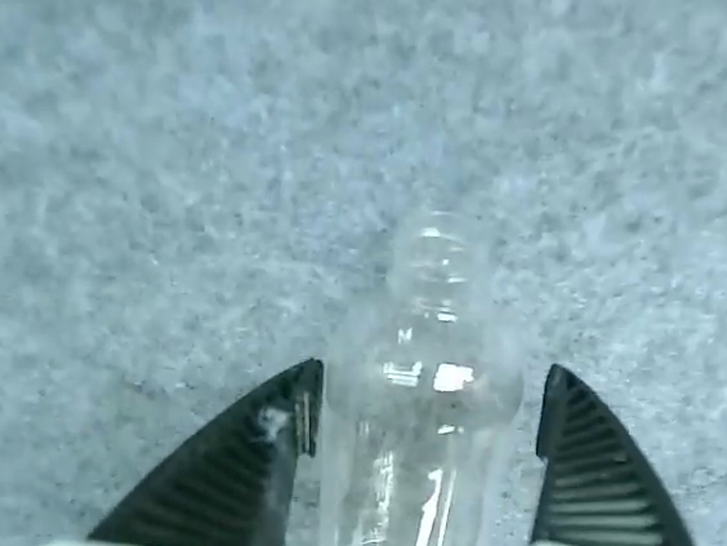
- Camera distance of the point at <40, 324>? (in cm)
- 14.8 cm
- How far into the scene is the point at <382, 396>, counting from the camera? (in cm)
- 14.0 cm
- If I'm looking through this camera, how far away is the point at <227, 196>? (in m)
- 0.129 m
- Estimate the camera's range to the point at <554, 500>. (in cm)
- 8.5 cm
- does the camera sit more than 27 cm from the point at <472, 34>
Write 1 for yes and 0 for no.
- 0
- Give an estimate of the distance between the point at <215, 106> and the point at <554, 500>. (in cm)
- 9.6 cm
